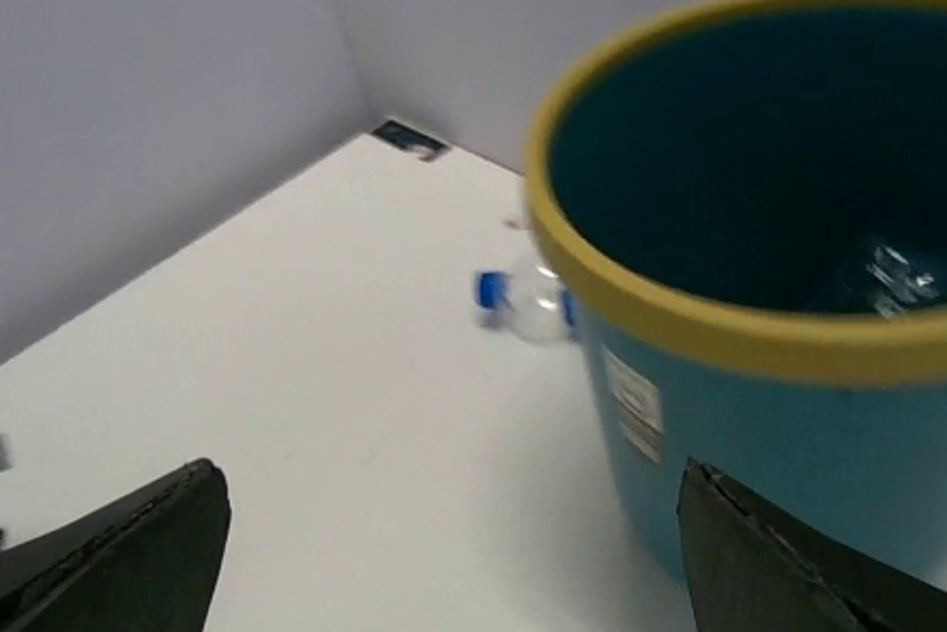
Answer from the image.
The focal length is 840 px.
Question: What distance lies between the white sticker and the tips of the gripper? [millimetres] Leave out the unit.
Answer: 219

